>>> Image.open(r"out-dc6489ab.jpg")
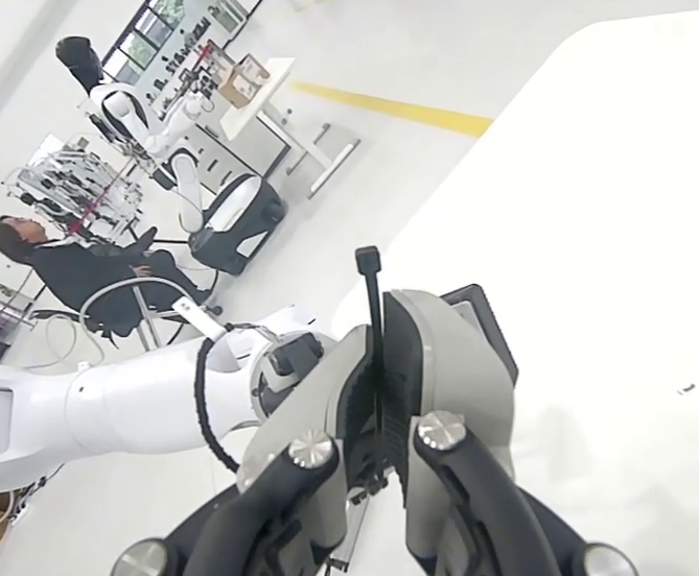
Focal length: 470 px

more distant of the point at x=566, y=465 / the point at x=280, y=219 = the point at x=280, y=219
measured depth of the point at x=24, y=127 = 5.65 meters
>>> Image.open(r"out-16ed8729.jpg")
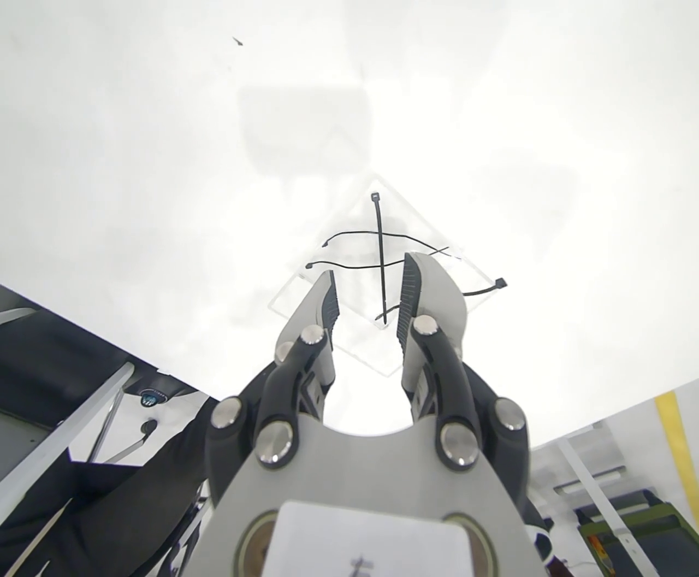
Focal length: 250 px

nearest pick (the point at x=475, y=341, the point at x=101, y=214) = the point at x=101, y=214
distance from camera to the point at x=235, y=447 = 0.06 meters
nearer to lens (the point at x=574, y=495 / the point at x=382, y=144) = the point at x=382, y=144
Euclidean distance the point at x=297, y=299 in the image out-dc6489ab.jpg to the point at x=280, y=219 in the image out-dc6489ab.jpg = 0.86 meters
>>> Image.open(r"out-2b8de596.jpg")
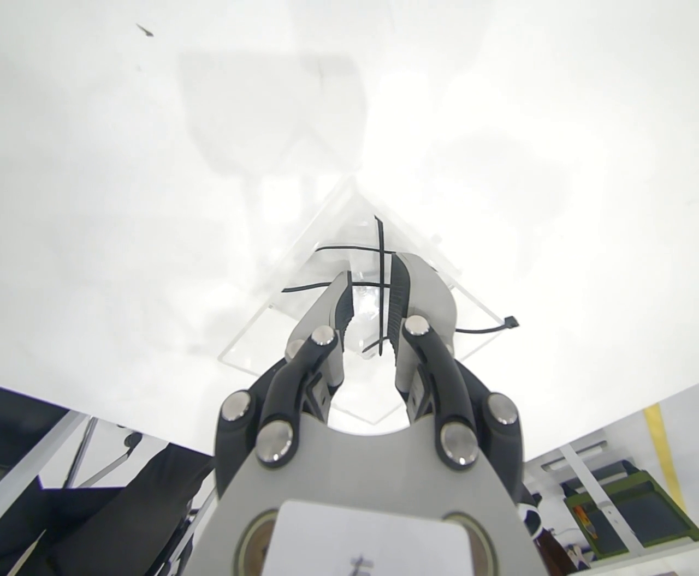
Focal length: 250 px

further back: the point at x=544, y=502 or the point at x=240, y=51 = the point at x=544, y=502
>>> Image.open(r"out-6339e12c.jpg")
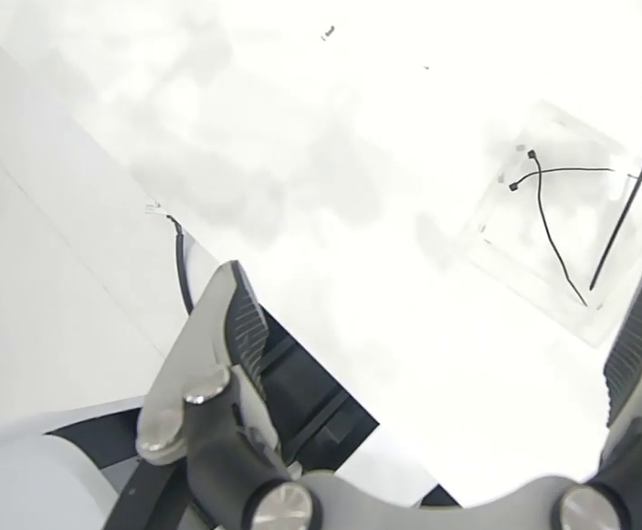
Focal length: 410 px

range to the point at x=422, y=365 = 0.29 meters
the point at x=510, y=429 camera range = 0.26 meters
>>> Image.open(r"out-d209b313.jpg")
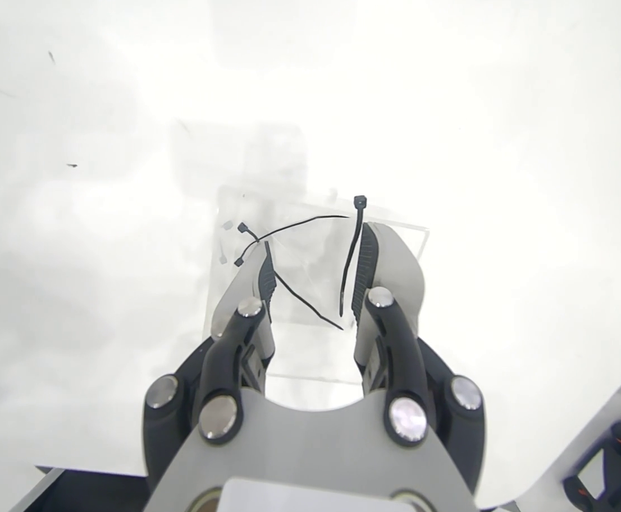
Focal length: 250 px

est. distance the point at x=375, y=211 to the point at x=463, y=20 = 0.10 meters
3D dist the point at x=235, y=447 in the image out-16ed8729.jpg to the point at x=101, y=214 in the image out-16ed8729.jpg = 0.18 meters
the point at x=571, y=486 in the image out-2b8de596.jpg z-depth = 2.04 meters
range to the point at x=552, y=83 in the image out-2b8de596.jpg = 0.10 meters
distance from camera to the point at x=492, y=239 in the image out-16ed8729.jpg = 0.17 meters
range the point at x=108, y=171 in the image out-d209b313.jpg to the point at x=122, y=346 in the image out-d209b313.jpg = 0.11 meters
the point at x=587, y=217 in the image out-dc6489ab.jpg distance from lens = 0.49 meters
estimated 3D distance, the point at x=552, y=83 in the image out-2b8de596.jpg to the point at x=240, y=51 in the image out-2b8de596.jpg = 0.13 meters
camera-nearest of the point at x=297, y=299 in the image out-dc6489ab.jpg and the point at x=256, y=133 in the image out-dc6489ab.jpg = the point at x=297, y=299 in the image out-dc6489ab.jpg
